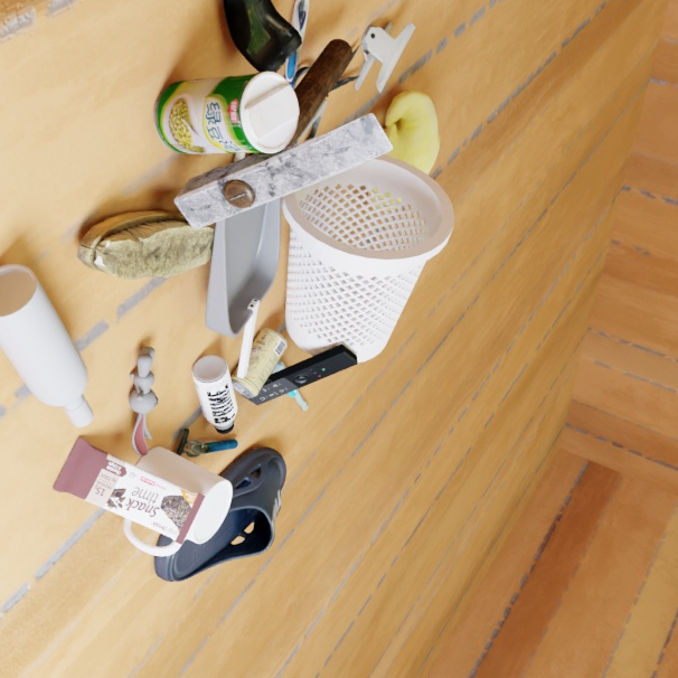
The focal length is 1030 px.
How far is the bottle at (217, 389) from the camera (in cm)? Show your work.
Edges: (206, 355), (225, 433)
Actual size across the line of sight ~ 9.2 cm
Size in the image = sqrt((225 - 206)**2 + (433 - 355)**2) = 80 px
Depth = focal length * actual size / size in the image = 1030 * 9.2 / 80 = 118.5 cm
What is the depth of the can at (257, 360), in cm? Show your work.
Edges: (277, 331), (244, 397)
Actual size across the line of sight ~ 8.9 cm
Size in the image = sqrt((277 - 244)**2 + (397 - 331)**2) = 74 px
Depth = focal length * actual size / size in the image = 1030 * 8.9 / 74 = 123.9 cm
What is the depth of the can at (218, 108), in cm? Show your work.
Edges: (155, 114), (299, 112)
Actual size across the line of sight ~ 12.5 cm
Size in the image = sqrt((299 - 155)**2 + (114 - 112)**2) = 144 px
Depth = focal length * actual size / size in the image = 1030 * 12.5 / 144 = 89.4 cm
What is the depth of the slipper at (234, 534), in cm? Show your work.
Edges: (272, 448), (170, 582)
Actual size across the line of sight ~ 21.3 cm
Size in the image = sqrt((272 - 170)**2 + (582 - 448)**2) = 168 px
Depth = focal length * actual size / size in the image = 1030 * 21.3 / 168 = 130.6 cm
